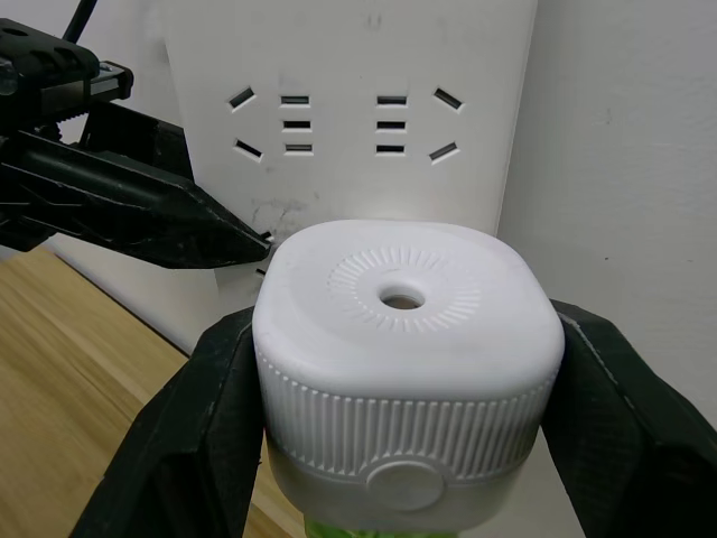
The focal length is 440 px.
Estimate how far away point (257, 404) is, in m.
0.083
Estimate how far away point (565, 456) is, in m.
0.080
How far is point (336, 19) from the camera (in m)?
0.090
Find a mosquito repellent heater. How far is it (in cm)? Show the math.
Location: (403, 336)
Opposite edges: (257, 372), (554, 380)
Span in the image = √((554 - 257)² + (380 - 372)²) = 297 px
Actual span ≈ 5.0 cm
Distance from the camera = focal length · actual span / span in the image = 440 · 5.0 / 297 = 7.4 cm
